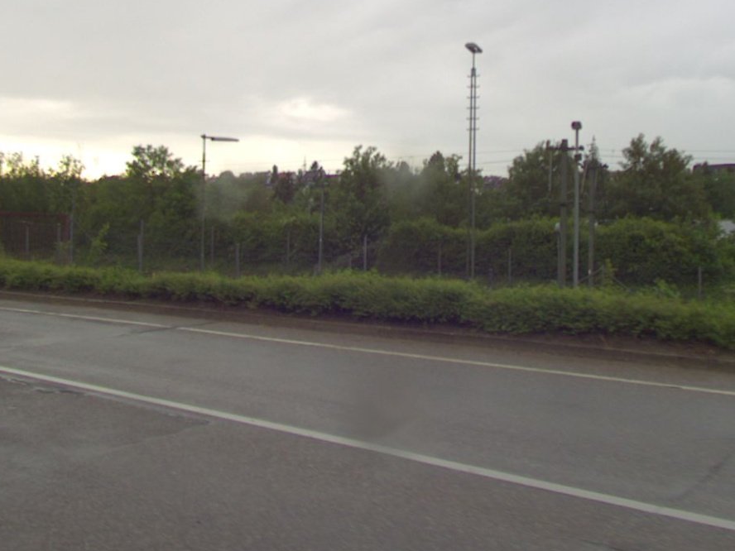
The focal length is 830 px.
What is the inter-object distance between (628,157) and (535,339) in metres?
56.0

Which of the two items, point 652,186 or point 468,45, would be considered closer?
point 468,45

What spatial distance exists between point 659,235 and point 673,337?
46.5 metres

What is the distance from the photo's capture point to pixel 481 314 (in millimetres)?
10382

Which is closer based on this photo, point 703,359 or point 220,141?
point 703,359

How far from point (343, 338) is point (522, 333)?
2290mm

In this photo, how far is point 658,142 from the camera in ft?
201

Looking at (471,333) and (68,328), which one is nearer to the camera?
(471,333)

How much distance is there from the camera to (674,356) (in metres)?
8.56

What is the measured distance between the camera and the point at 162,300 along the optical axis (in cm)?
1427

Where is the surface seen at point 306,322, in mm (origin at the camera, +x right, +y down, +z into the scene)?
(-852, 629, 11638)

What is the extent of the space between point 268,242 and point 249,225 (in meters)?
2.88

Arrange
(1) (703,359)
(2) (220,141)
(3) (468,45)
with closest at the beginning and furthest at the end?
(1) (703,359) → (2) (220,141) → (3) (468,45)

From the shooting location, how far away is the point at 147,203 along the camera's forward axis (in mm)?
76586

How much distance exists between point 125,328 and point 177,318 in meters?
1.19

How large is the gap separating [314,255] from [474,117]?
2940cm

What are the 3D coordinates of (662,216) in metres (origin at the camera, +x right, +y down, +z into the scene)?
(20.45, -4.02, 57.53)

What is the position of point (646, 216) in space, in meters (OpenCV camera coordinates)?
(20.22, -4.19, 60.16)

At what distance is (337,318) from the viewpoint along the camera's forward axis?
11.9 m

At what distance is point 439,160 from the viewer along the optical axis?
69331mm

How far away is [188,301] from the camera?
1379 centimetres

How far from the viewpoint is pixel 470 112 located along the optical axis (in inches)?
1549

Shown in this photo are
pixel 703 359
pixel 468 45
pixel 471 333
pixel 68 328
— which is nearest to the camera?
pixel 703 359
